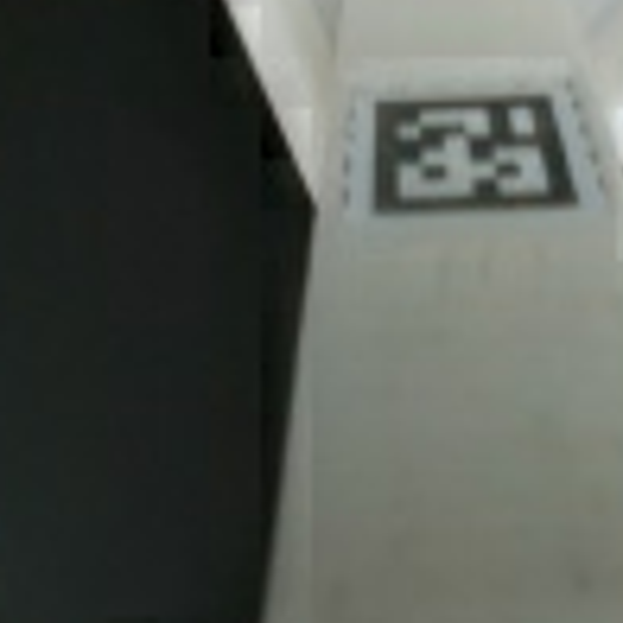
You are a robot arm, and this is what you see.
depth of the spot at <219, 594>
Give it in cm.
That's 22.6 cm.
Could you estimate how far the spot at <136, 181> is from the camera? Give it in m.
I'd say 0.206 m.
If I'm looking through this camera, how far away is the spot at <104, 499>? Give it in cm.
Approximately 22.3 cm.
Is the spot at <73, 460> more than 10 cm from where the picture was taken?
Yes
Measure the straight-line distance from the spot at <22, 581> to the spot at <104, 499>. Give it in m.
Roughly 0.022 m in a straight line.
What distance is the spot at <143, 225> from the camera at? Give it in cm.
It's 20.8 cm away.
